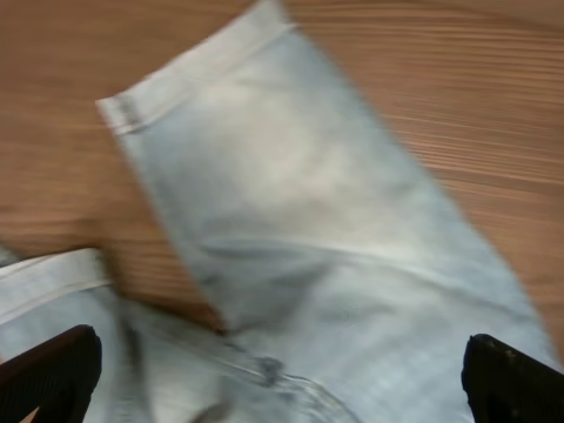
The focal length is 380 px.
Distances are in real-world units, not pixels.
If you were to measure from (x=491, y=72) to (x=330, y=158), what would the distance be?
0.614 ft

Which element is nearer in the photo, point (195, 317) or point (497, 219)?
point (195, 317)

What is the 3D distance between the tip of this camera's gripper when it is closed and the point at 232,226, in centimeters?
26.5

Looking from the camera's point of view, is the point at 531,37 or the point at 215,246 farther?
the point at 531,37

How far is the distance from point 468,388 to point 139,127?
33.6 centimetres

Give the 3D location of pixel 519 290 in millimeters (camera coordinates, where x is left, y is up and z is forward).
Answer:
(-238, -79, 377)

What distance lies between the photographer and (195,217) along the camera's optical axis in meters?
0.353

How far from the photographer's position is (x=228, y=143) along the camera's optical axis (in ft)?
1.172

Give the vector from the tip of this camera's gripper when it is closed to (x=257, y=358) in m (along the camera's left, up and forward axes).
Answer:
(0.022, -0.103, 0.260)

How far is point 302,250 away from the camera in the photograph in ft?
1.183

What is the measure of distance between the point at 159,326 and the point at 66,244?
111 mm

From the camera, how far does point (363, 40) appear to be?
369 millimetres

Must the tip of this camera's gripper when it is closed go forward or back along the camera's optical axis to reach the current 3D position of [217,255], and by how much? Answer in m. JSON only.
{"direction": "forward", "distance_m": 0.259}

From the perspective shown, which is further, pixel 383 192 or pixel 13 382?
pixel 383 192

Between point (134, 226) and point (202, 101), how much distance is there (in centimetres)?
13.1

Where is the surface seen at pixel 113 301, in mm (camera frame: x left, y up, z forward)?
(152, -81, 343)

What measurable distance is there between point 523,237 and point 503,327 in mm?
91

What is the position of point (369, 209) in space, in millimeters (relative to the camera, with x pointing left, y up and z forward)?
(-84, 2, 367)

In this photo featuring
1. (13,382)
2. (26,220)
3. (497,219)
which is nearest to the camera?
(13,382)

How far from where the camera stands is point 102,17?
351 mm

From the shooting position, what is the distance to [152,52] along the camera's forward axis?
0.353 m

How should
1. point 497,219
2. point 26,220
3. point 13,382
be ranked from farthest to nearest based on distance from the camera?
point 497,219, point 26,220, point 13,382

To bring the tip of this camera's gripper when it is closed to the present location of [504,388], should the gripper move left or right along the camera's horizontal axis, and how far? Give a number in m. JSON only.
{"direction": "right", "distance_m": 0.046}

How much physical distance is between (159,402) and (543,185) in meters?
0.429

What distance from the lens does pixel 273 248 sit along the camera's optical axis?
358 millimetres

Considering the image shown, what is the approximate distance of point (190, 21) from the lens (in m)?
0.357

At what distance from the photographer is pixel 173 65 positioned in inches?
13.96
